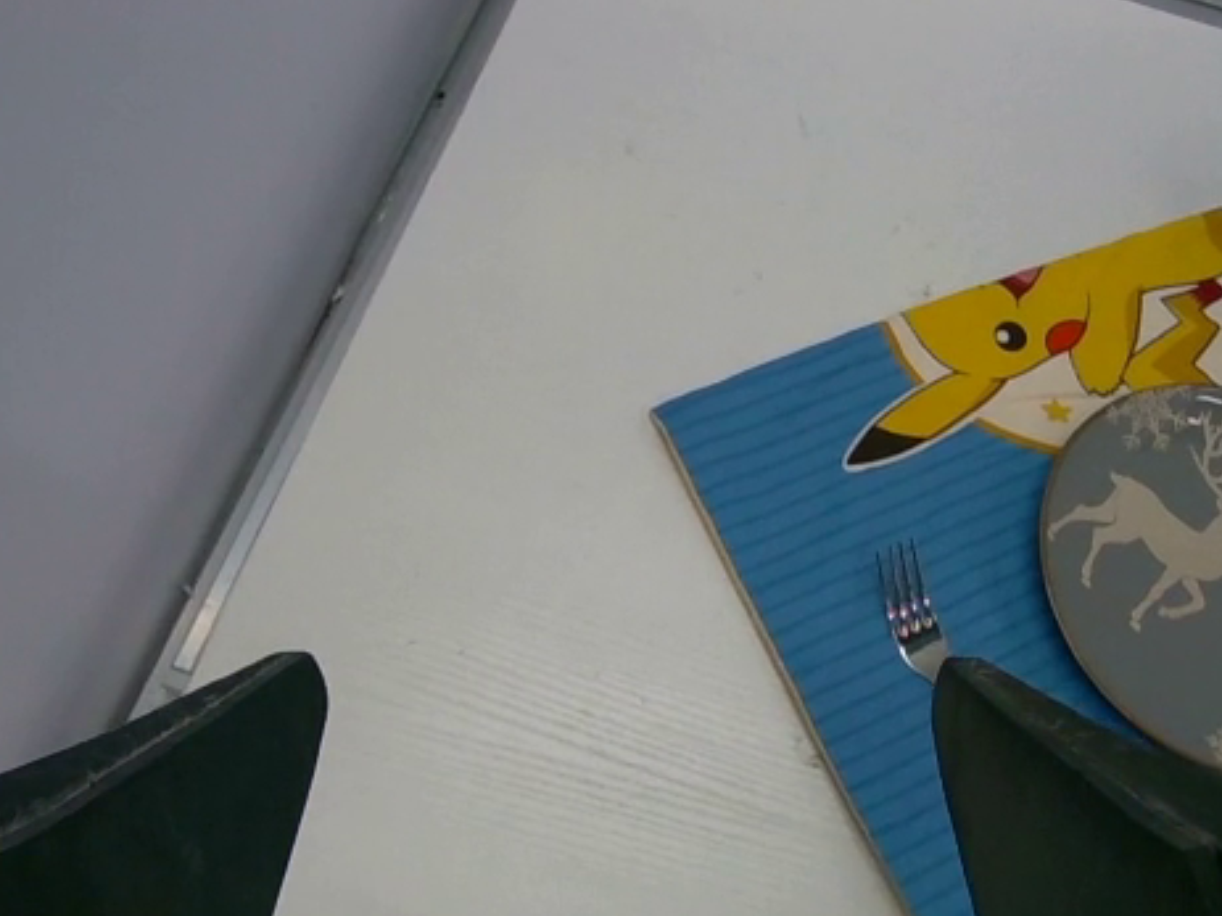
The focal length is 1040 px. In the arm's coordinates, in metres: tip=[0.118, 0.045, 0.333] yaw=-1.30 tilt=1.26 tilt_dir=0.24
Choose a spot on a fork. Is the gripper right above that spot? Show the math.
Fork: at (917, 629)
Spot straight below the gripper: (588, 869)
Error right in the image ≈ 0.157 m
Error up in the image ≈ 0.113 m
Image right, in the arm's axes = (cos(yaw), sin(yaw)) = (cos(-1.30), sin(-1.30)) = (0.267, -0.964)
Image up, in the arm's axes = (-sin(yaw), cos(yaw)) = (0.964, 0.267)
Move = error right × image right + error up × image up = 0.157 × (0.267, -0.964) + 0.113 × (0.964, 0.267) = (0.151, -0.121) m
Goal = tip + move = (0.118, 0.045) + (0.151, -0.121) = (0.269, -0.076) m
Distance to move = √(0.151² + (-0.121)²) = 0.193 m
Lined up (within 0.02 m)? 0.193 ≥ 0.02, so no
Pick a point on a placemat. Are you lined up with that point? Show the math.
Placemat: at (917, 426)
Spot straight below the gripper: (588, 869)
Error right in the image ≈ 0.167 m
Error up in the image ≈ 0.227 m
Image right, in the arm's axes = (cos(yaw), sin(yaw)) = (cos(-1.30), sin(-1.30)) = (0.267, -0.964)
Image up, in the arm's axes = (-sin(yaw), cos(yaw)) = (0.964, 0.267)
Move = error right × image right + error up × image up = 0.167 × (0.267, -0.964) + 0.227 × (0.964, 0.267) = (0.263, -0.100) m
Goal = tip + move = (0.118, 0.045) + (0.263, -0.100) = (0.381, -0.055) m
Distance to move = √(0.263² + (-0.100)²) = 0.281 m
Lined up (within 0.02 m)? 0.281 ≥ 0.02, so no
